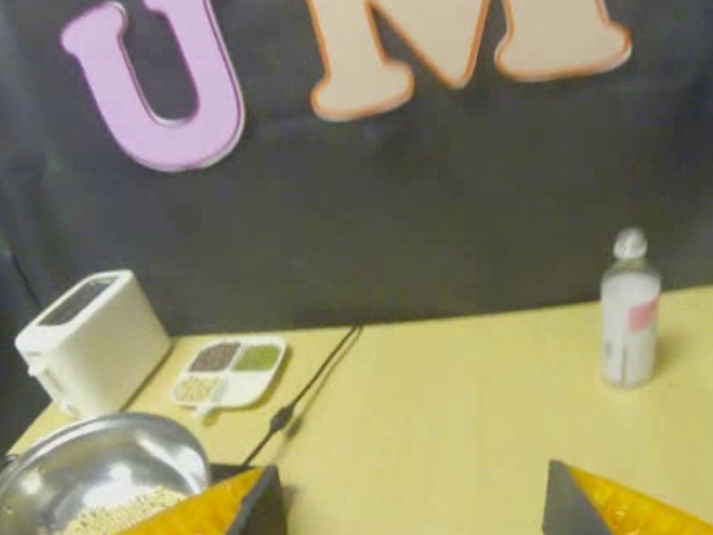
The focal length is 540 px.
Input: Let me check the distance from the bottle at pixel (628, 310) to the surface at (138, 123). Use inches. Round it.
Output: 25
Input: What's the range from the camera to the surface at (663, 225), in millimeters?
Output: 587
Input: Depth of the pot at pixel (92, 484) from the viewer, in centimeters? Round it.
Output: 49
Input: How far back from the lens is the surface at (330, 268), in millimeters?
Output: 725
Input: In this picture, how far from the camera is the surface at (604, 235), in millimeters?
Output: 614
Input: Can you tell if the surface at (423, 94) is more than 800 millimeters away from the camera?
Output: No.
